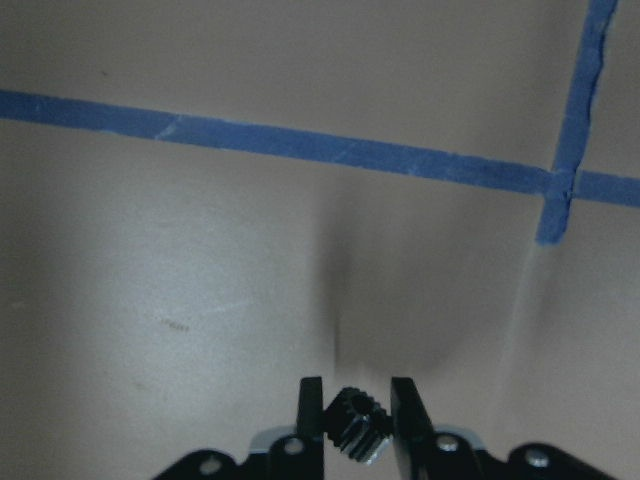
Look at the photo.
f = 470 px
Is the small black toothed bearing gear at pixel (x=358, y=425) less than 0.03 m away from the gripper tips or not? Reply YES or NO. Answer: YES.
